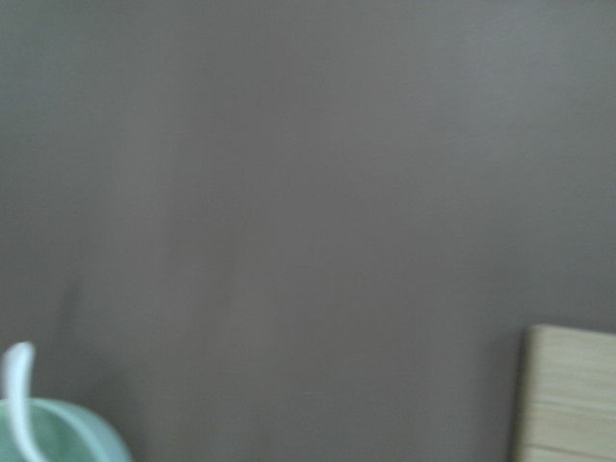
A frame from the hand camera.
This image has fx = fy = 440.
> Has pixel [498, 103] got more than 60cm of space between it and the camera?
no
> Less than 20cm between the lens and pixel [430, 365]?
no
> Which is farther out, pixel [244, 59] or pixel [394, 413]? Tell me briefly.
It's pixel [244, 59].
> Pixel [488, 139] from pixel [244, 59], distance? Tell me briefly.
The distance is about 18cm.
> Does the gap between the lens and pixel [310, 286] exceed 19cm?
yes
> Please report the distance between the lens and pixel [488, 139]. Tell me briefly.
I'd say 30cm.
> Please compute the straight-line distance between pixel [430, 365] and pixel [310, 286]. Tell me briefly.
Roughly 9cm.
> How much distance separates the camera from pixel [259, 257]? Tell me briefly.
About 30cm from the camera.
